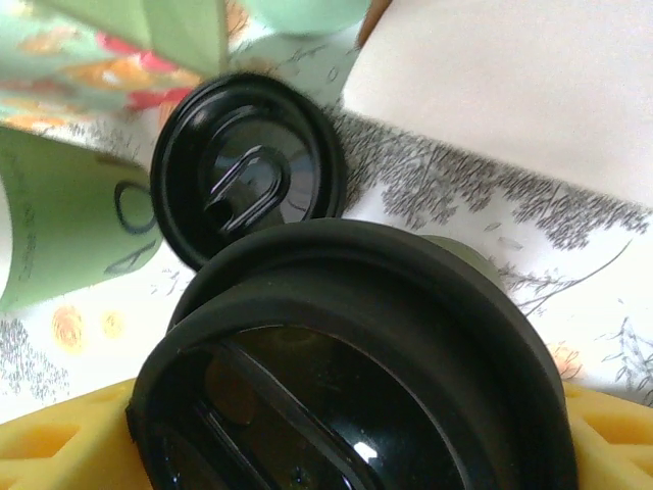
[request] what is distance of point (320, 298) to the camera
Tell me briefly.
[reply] Estimated at 6.5 centimetres.
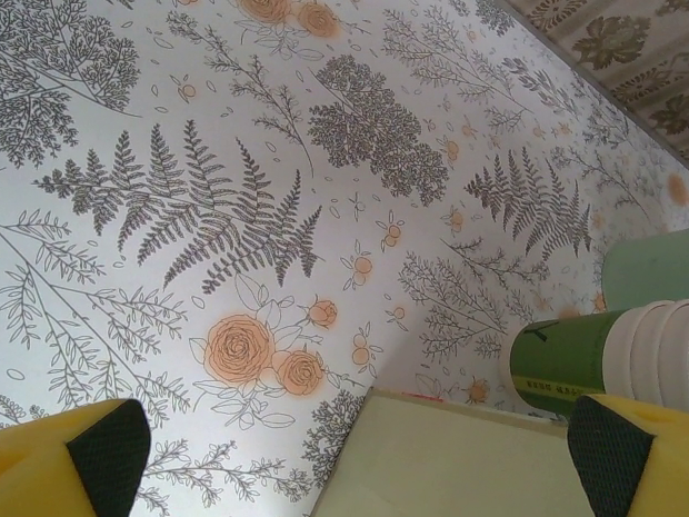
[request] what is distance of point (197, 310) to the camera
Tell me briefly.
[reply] Estimated at 24.8 centimetres.
